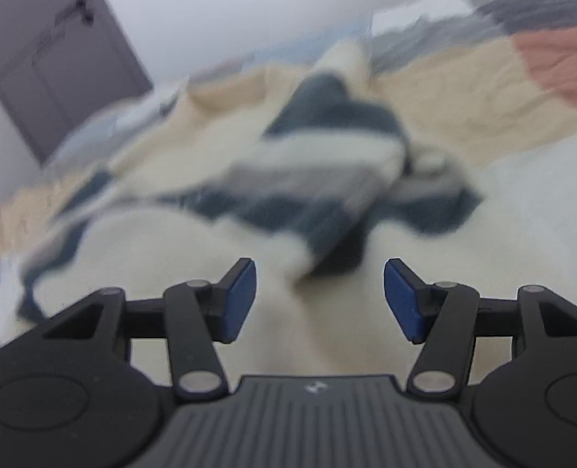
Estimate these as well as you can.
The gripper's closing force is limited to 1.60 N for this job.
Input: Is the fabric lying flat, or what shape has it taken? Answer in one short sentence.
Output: It is rumpled into uneven folds and ridges.
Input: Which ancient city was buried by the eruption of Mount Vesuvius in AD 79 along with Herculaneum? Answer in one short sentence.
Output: Pompeii was buried by that eruption.
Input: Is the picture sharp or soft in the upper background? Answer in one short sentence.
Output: The upper background is soft and blurry.
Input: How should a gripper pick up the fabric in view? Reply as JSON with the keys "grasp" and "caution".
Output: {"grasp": "pinch a raised fold between the two fingers and lift slowly", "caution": "avoid dragging or snagging the material"}
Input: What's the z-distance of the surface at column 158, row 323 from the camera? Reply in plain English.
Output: I'd estimate 93 millimeters.
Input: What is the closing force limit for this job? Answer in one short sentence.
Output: The closing force limit is 1.60 N.
